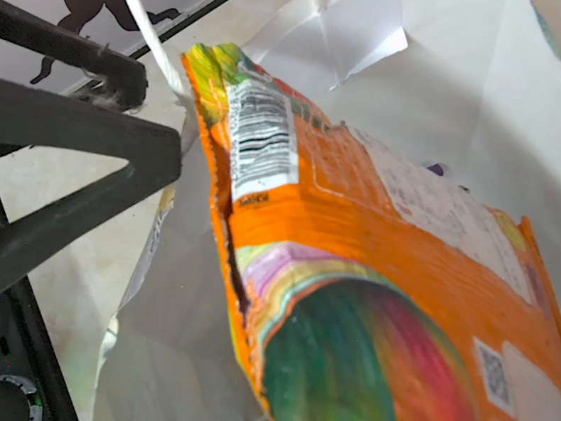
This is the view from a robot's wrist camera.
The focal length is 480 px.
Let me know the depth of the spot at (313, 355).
74 millimetres from the camera.

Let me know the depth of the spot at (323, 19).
180 millimetres from the camera.

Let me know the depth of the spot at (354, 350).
77 millimetres from the camera.

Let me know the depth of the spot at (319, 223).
91 millimetres from the camera.

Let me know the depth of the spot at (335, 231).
91 millimetres from the camera.

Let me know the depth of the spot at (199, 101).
116 millimetres from the camera.

